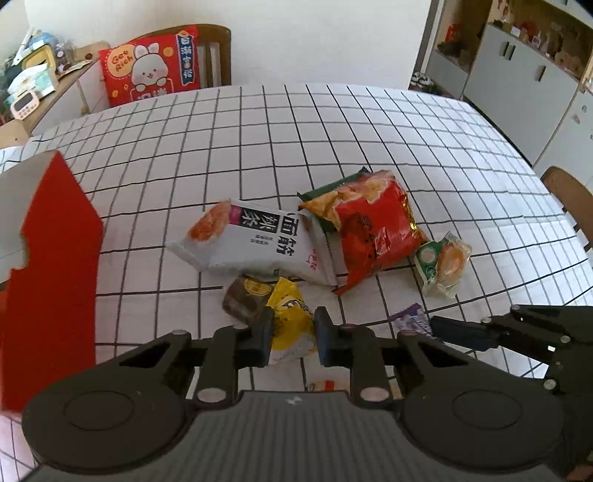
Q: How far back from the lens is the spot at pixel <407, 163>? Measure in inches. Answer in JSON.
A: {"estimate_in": 12.7}
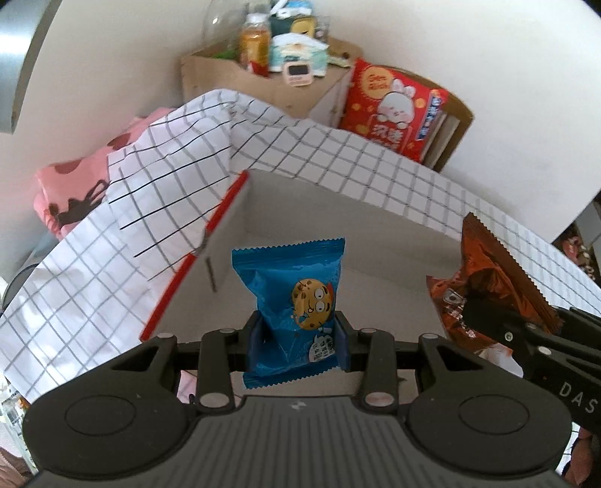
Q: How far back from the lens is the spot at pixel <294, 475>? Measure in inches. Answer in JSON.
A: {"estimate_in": 1.5}
